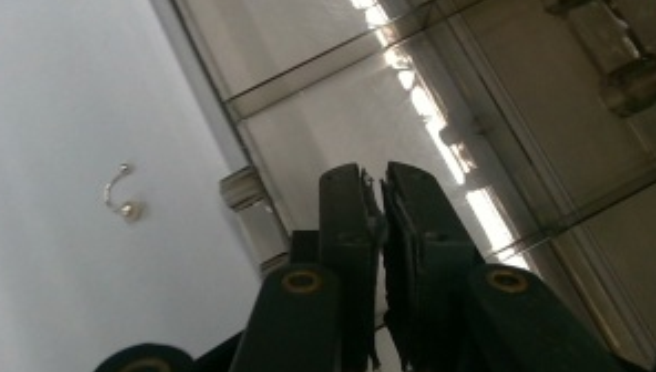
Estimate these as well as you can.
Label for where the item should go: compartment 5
Estimate, in the real 3D scene, the distance from the point at pixel column 129, row 213 to the point at column 34, row 89. Roughly is fine.
5cm
The point at column 386, row 109 — depth? Roughly is fine.
15cm
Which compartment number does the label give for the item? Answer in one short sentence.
The label says the item should go in compartment 5.
Distance of the point at column 417, row 280 from the lens? Roughly is fine.
7cm
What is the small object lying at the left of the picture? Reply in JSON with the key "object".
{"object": "a small curved piece of jewelry with a ball at each end"}
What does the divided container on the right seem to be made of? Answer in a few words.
Clear plastic or acrylic
Please tell me the depth of the point at pixel column 129, row 213 as seen from the camera. Roughly is fine.
15cm
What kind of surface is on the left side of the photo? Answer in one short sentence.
It is a plain, smooth, pale surface.
